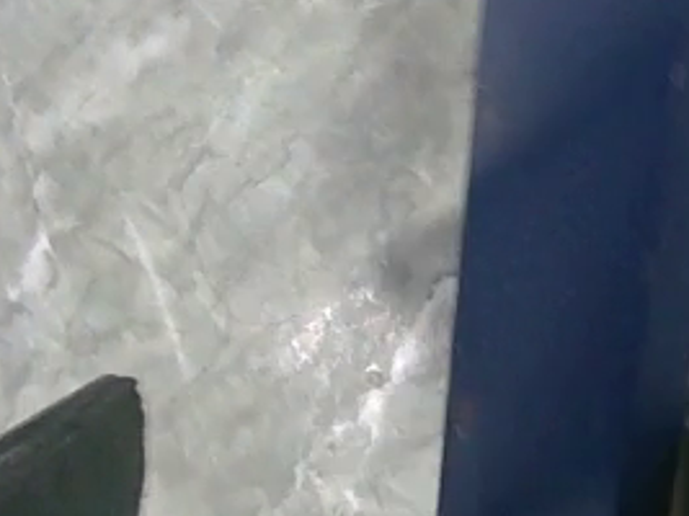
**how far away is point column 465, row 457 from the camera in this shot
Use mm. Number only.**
120

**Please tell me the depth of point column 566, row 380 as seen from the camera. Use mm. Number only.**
111

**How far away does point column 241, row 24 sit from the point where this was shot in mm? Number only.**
178

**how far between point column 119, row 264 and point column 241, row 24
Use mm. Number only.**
51

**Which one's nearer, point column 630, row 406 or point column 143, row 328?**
point column 630, row 406

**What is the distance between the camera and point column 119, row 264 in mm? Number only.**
203

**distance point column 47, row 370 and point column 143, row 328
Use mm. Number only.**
27

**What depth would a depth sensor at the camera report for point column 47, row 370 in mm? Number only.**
218

